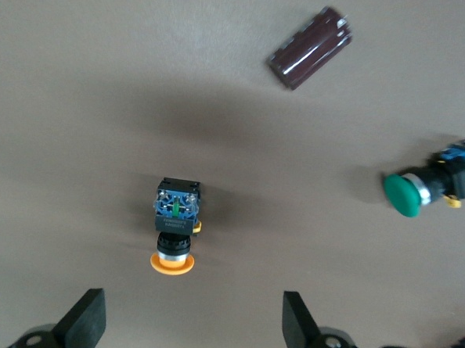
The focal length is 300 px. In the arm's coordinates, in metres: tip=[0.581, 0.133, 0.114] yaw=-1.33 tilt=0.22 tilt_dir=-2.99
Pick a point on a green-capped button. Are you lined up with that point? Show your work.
Green-capped button: at (418, 190)
Going straight down, the gripper lands at: (205, 210)
Error right in the image ≈ 0.169 m
Error up in the image ≈ 0.029 m
Image right, in the arm's axes = (cos(yaw), sin(yaw)) = (cos(-1.33), sin(-1.33)) = (0.238, -0.971)
Image up, in the arm's axes = (-sin(yaw), cos(yaw)) = (0.971, 0.238)
Move = error right × image right + error up × image up = 0.169 × (0.238, -0.971) + 0.029 × (0.971, 0.238) = (0.068, -0.157) m
Goal = tip + move = (0.581, 0.133) + (0.068, -0.157) = (0.649, -0.024) m
Distance to move = √(0.068² + (-0.157)²) = 0.171 m
Lined up (within 0.02 m)? 0.171 ≥ 0.02, so no
